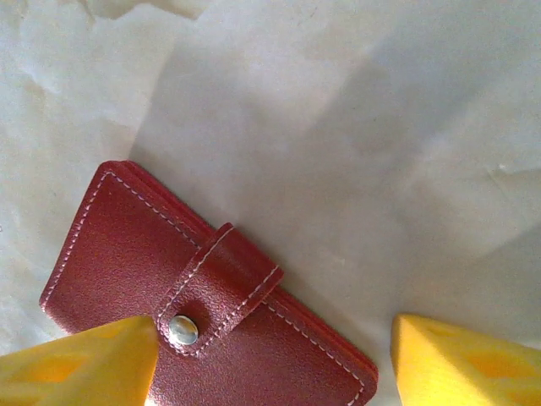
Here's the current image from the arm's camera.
Operator: What's the length of the vector from the spot at pixel x=425, y=315 to the small red folding leather wallet located at x=128, y=261?
Robot: Around 3.6 inches
Operator: Need depth of the pale marbled tabletop located at x=356, y=128 from the camera.
Robot: Around 3.1 inches
Operator: I'm trying to tell which is farther from the camera, the spot at pixel x=73, y=347 or the small red folding leather wallet located at x=128, y=261.
Robot: The small red folding leather wallet located at x=128, y=261
Operator: Does the spot at pixel x=425, y=315 sit beyond the 1.7 inches mark from the camera? True or false?
Robot: True
